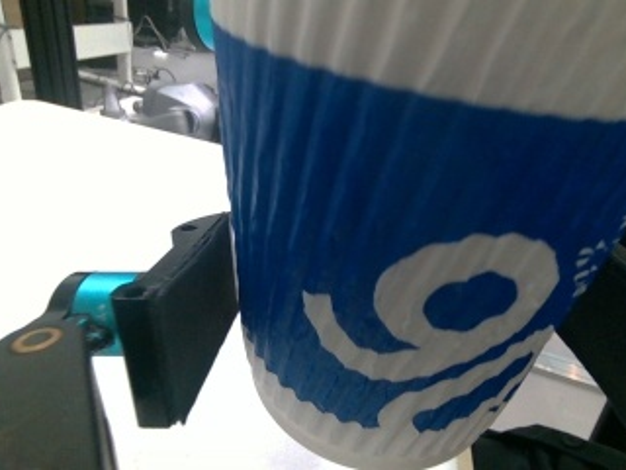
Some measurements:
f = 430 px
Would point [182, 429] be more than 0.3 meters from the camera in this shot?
no
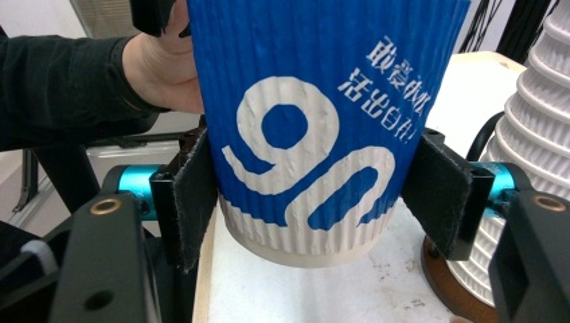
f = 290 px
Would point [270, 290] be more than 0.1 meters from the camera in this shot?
yes
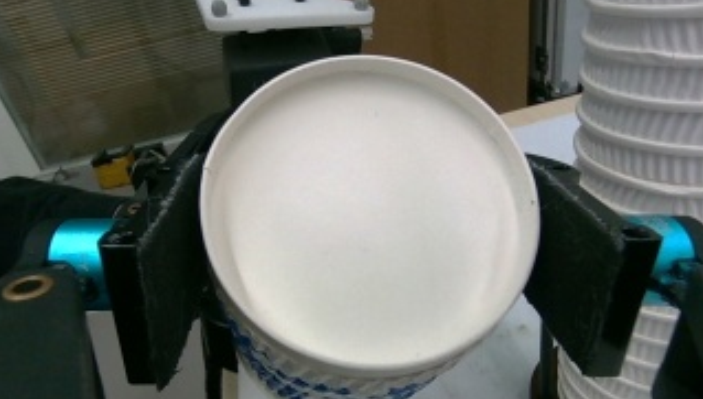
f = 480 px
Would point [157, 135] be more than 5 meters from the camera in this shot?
no
